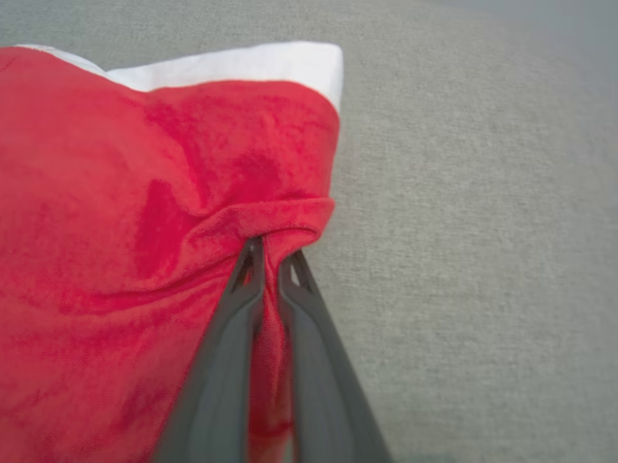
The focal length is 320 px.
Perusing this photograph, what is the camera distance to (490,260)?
157mm

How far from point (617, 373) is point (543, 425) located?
0.048 metres

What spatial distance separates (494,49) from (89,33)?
0.886 feet

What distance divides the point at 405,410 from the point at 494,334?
52 mm

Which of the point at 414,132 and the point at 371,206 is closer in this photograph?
the point at 371,206

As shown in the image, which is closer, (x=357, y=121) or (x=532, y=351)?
(x=532, y=351)

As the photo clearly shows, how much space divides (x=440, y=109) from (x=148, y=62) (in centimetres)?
17.1

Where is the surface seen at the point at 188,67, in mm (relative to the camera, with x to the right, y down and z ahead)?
(-67, -91, 167)

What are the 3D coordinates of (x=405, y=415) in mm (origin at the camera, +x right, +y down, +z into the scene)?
(37, 70, 124)

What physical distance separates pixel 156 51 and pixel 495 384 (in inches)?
9.44

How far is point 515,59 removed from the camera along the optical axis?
23.0 centimetres

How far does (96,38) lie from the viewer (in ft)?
0.563

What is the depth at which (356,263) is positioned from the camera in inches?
5.60

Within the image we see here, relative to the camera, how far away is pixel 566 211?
17.8 centimetres

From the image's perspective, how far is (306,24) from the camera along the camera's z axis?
0.682ft

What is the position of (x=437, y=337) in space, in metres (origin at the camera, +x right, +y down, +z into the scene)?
(0.053, 0.044, 0.137)

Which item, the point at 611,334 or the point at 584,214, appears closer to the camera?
the point at 611,334

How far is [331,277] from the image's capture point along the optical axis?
13.8 cm

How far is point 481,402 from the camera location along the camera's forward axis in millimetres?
131

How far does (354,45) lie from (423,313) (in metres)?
0.169

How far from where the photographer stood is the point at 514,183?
178 mm
